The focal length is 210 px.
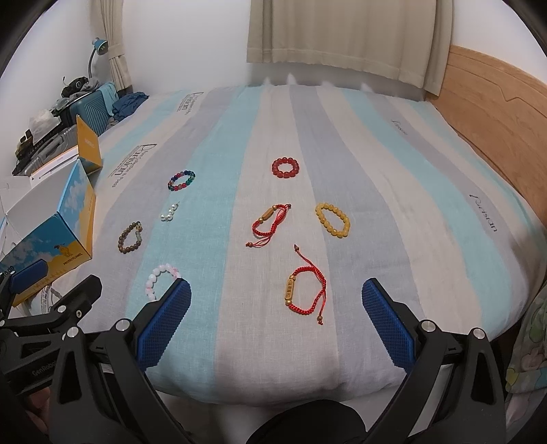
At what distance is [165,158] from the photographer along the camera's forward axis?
509 millimetres

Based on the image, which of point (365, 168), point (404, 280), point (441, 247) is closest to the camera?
point (404, 280)

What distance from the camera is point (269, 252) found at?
30.4 cm

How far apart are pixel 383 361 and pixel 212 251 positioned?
0.282 m

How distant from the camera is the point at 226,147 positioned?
21.63 inches

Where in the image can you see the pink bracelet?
(158, 278)

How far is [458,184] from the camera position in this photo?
1.537 feet

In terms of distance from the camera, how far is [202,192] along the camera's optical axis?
0.398 m

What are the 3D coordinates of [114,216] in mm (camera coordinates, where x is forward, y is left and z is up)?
(342, 348, 13)

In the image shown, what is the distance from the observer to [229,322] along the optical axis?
23.2cm

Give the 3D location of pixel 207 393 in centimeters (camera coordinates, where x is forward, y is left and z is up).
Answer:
(17.0, 8.3, -19.6)

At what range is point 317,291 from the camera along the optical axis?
265 millimetres

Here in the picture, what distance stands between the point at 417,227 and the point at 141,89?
5.286 feet

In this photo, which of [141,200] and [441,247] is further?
[141,200]

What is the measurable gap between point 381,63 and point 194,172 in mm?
1187

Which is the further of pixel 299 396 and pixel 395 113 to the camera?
pixel 395 113

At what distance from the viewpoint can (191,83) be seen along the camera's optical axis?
1.010 m

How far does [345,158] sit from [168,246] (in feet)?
1.492
